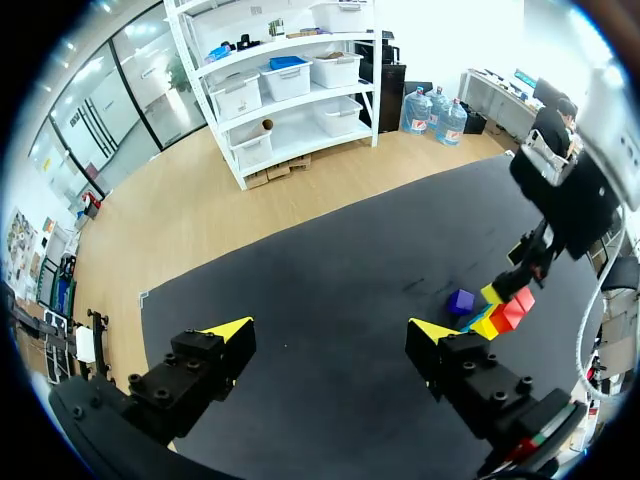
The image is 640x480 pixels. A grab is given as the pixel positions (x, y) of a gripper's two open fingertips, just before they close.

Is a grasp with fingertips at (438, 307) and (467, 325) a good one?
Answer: No

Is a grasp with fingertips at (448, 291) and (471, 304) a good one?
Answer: Yes

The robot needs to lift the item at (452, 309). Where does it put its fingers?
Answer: [[436, 312], [477, 297]]

